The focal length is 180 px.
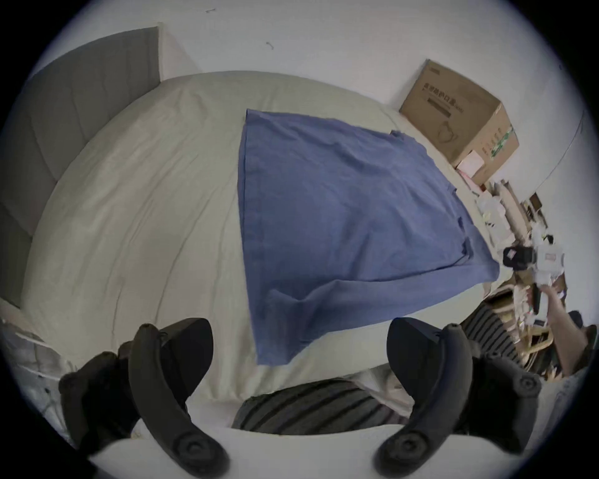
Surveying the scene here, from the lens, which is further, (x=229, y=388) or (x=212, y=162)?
(x=212, y=162)

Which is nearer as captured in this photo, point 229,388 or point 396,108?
point 229,388

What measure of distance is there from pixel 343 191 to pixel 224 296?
0.211m

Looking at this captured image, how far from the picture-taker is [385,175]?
1.018 ft

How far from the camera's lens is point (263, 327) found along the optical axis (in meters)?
0.149

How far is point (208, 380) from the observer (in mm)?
112

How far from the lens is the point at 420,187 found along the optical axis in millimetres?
335

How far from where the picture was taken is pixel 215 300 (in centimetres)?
14.7

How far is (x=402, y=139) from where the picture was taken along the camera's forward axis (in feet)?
1.466

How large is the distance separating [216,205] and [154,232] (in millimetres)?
83

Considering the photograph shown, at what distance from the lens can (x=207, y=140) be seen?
25.0 cm

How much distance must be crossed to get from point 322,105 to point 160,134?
465 millimetres

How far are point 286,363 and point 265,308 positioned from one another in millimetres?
57

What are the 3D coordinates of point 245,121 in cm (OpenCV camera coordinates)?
(-11.3, -24.6, 30.3)

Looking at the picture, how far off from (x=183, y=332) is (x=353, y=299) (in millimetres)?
158

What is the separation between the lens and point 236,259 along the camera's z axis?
171 millimetres

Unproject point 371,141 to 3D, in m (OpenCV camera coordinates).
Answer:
(0.176, -0.244, 0.370)

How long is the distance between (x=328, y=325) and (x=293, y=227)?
0.114 m

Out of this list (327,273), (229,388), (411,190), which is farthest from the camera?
(411,190)

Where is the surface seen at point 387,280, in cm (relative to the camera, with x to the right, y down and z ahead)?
(11.0, 5.0, 20.2)

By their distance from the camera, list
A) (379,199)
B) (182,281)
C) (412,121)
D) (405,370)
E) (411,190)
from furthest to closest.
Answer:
(412,121) > (411,190) > (379,199) > (182,281) > (405,370)

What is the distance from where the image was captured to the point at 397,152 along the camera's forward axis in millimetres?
382

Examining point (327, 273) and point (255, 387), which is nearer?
point (255, 387)
